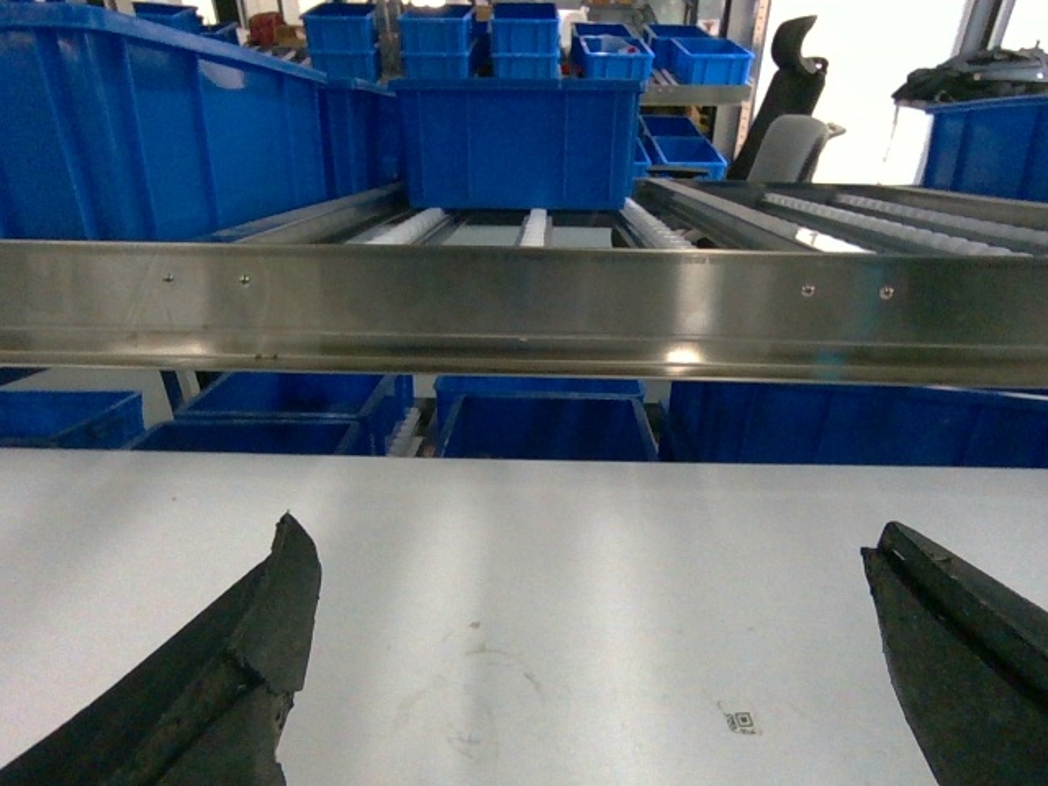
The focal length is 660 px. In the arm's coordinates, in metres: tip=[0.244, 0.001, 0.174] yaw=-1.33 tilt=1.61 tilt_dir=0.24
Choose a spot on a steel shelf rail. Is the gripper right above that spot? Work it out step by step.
Steel shelf rail: at (524, 313)
Going straight down, the gripper lands: below the picture
Offset right in the picture ≈ -0.017 m
Offset up in the picture ≈ 0.395 m
Picture right, in the arm's axes = (cos(yaw), sin(yaw)) = (cos(-1.33), sin(-1.33)) = (0.238, -0.971)
Picture up, in the arm's axes = (-sin(yaw), cos(yaw)) = (0.971, 0.238)
Move = offset right × picture right + offset up × picture up = -0.017 × (0.238, -0.971) + 0.395 × (0.971, 0.238) = (0.379, 0.111) m
Goal = tip + move = (0.244, 0.001) + (0.379, 0.111) = (0.623, 0.112) m
Length of the move = √(0.379² + 0.111²) = 0.395 m
Lined up (within 0.02 m)? 0.395 ≥ 0.02, so no
